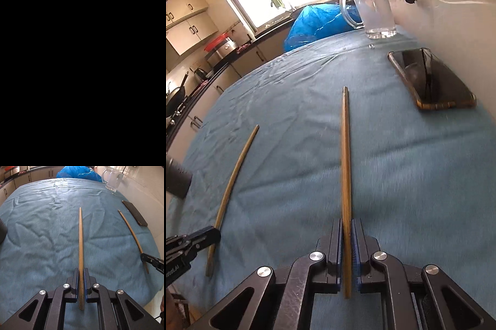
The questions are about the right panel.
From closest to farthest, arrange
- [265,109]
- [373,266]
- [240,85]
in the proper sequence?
1. [373,266]
2. [265,109]
3. [240,85]

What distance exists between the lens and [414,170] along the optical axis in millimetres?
127

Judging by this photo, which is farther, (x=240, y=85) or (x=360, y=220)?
(x=240, y=85)

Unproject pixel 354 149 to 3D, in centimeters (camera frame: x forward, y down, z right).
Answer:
(16.1, -1.5, 2.2)

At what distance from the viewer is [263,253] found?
13.7 cm

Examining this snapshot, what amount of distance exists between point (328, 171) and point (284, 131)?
3.95 inches

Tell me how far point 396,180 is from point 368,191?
0.025 metres

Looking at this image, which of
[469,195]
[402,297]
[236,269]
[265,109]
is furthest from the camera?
[265,109]

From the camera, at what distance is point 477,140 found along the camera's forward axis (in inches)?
4.50

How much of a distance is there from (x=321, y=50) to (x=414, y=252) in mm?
445

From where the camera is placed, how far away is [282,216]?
0.493 feet

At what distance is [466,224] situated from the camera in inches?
3.45

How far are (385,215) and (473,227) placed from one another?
0.237 feet

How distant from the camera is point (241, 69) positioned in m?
1.315

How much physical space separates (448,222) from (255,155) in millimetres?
234

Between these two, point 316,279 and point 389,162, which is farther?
point 389,162

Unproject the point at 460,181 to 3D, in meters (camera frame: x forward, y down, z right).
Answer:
(0.106, 0.011, 0.103)

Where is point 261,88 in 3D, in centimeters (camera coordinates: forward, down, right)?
(35.5, -19.0, -17.1)

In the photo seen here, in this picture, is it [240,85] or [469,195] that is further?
[240,85]

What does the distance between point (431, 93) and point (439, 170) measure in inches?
3.84

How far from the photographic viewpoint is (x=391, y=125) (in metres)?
0.161

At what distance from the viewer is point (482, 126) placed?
11.8 centimetres

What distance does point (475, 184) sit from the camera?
0.322ft
